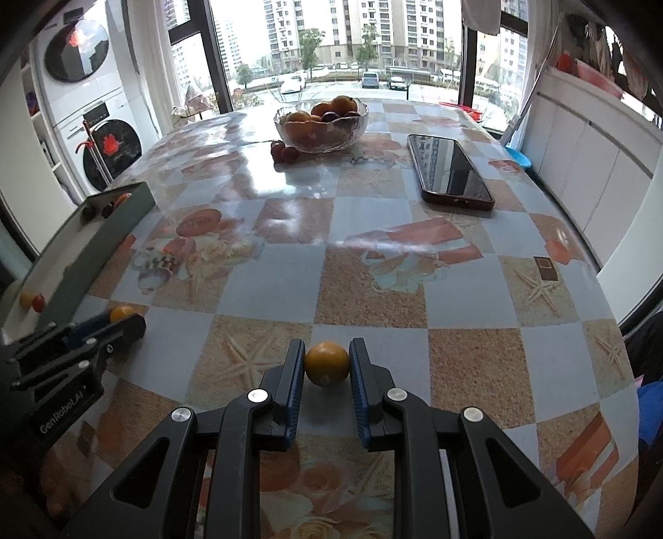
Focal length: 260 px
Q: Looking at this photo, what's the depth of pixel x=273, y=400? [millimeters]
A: About 75 millimeters from the camera.
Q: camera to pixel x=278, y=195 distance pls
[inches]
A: Estimated at 9.2 inches.
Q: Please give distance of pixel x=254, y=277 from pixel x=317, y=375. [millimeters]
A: Roughly 92 millimeters in a straight line.
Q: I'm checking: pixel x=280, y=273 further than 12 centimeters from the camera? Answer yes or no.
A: yes
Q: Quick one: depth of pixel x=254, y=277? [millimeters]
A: 173 millimeters from the camera.
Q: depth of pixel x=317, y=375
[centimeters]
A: Approximately 10.6 centimeters.
